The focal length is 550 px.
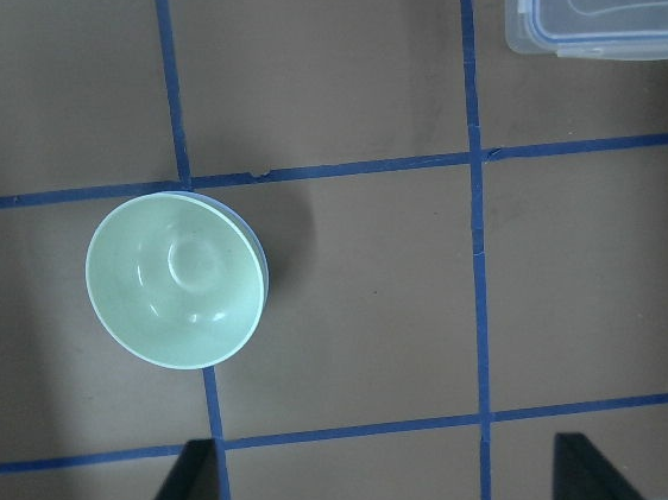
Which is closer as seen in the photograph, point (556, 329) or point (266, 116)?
point (266, 116)

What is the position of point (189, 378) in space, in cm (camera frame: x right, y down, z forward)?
(-12.9, 11.5, 49.6)

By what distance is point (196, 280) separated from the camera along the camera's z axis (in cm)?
46.9

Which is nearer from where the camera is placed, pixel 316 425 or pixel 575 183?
pixel 575 183

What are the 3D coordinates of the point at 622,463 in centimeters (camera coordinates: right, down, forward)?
(27.5, 20.5, 52.3)

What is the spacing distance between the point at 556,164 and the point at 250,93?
265 millimetres

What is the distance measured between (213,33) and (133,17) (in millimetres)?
63

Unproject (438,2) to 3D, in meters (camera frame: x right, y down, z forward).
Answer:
(0.084, -0.200, 0.445)

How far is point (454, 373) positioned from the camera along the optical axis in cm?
50.0

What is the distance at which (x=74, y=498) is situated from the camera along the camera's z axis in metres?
0.510

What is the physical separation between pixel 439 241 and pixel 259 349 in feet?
0.607

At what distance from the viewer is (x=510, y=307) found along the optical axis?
489 millimetres

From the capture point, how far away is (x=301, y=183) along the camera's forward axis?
0.467 metres

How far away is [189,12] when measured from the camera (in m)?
0.440

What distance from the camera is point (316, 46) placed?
0.448m

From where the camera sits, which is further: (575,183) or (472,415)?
(472,415)

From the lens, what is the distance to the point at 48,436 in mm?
498

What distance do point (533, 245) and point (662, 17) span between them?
0.196 meters

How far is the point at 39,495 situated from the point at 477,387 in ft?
1.353

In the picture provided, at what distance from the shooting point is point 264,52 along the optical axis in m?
0.447

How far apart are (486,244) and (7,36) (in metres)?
0.426

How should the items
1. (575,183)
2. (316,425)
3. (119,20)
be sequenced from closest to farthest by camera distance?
(119,20) < (575,183) < (316,425)

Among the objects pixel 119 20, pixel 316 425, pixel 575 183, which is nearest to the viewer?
pixel 119 20
